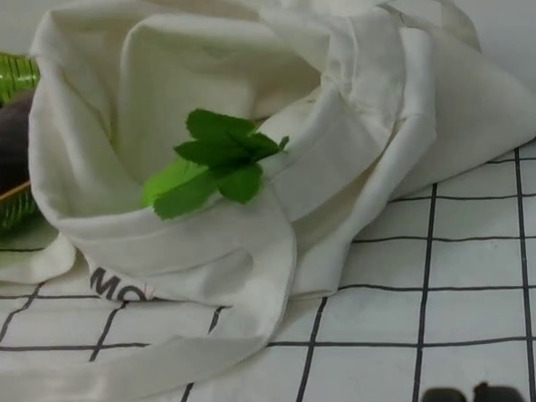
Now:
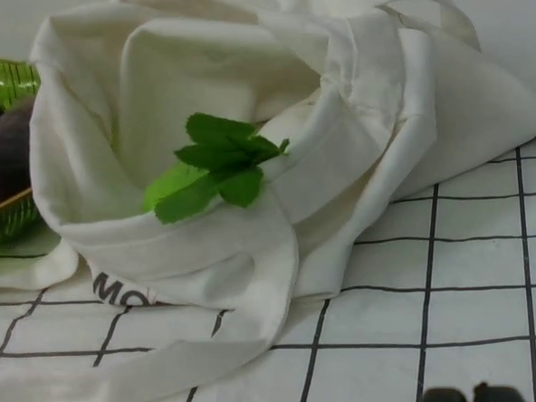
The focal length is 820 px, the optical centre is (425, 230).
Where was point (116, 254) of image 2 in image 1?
[114, 249]
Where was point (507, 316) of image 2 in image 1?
[504, 316]
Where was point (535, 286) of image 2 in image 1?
[532, 287]
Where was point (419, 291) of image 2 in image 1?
[417, 291]
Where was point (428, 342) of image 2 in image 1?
[425, 342]
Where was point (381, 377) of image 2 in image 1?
[378, 375]
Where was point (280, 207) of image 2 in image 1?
[278, 205]
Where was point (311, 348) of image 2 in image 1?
[307, 345]
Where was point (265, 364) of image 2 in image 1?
[262, 361]
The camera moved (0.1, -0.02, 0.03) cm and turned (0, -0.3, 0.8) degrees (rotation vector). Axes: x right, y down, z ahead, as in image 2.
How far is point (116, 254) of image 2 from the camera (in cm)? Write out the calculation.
Same point in image 1: (114, 249)
Lens distortion: small
Without the rotation = (114, 249) rotated by (0, 0.3, -0.8) degrees = (119, 253)
Shift in x = 119 - 116 = 3 px, too small to triangulate
Estimated depth: about 36.6 cm
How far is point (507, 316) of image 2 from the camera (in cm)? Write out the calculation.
Same point in image 1: (504, 316)
Lens distortion: small
Without the rotation = (504, 316) rotated by (0, 0.3, -0.8) degrees = (510, 315)
Shift in x = 510 - 507 = 3 px, too small to triangulate
Estimated depth: about 37.9 cm
